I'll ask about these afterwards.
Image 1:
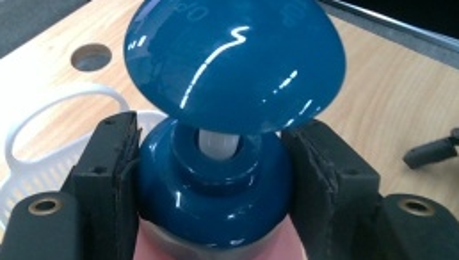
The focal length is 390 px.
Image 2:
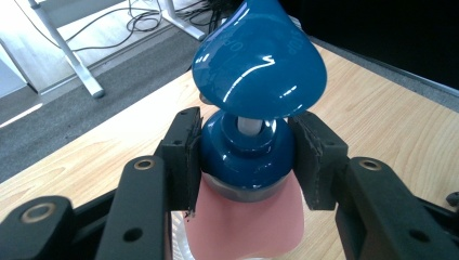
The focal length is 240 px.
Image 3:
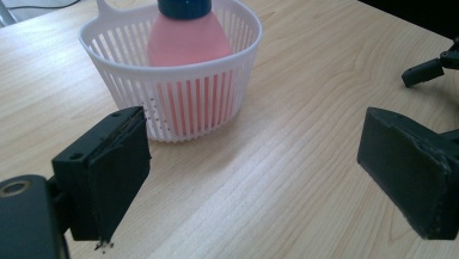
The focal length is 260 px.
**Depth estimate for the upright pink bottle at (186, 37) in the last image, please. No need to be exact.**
Approximately 181 mm.

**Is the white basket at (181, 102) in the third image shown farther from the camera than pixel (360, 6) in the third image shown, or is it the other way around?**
Pixel (360, 6) in the third image shown is the farther one.

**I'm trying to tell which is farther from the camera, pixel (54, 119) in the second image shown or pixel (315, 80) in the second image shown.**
Pixel (54, 119) in the second image shown is more distant.

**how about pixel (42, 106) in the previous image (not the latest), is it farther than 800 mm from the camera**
yes

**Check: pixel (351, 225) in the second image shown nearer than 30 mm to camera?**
no

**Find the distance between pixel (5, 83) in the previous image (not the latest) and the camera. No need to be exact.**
I'd say 1359 mm.

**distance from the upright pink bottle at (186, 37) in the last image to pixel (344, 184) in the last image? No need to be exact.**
About 184 mm.

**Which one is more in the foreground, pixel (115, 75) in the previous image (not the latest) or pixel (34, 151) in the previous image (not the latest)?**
Pixel (34, 151) in the previous image (not the latest), I think.

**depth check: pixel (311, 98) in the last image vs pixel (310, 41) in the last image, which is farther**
Pixel (310, 41) in the last image is the farther one.

